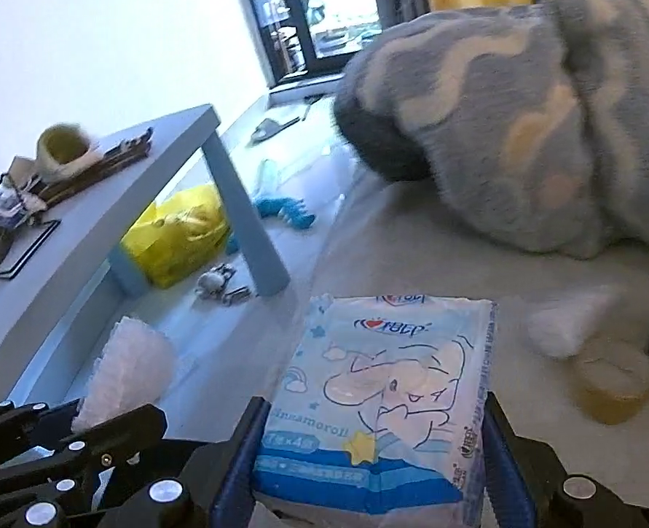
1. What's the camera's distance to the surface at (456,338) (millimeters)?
Roughly 112 mm.
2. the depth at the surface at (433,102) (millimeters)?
Roughly 245 mm.
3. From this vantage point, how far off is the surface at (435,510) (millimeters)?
Roughly 85 mm.
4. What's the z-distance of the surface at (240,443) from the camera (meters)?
Roughly 0.096 m.
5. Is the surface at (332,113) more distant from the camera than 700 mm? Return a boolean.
False
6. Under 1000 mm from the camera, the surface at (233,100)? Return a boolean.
False
